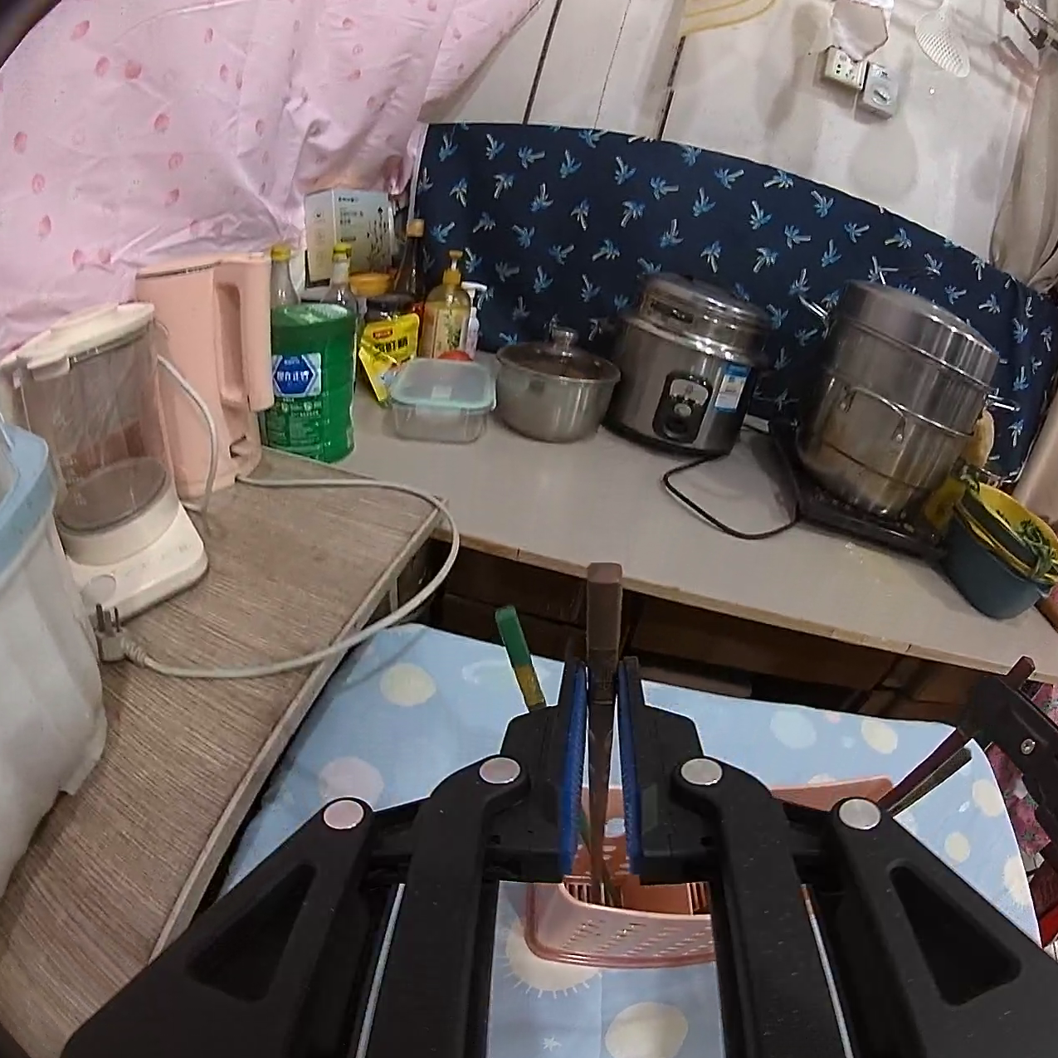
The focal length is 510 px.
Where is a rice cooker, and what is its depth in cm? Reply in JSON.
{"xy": [689, 358], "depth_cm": 69.6}
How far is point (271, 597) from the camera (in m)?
0.347
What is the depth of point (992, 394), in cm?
82.0
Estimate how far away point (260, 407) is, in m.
0.397
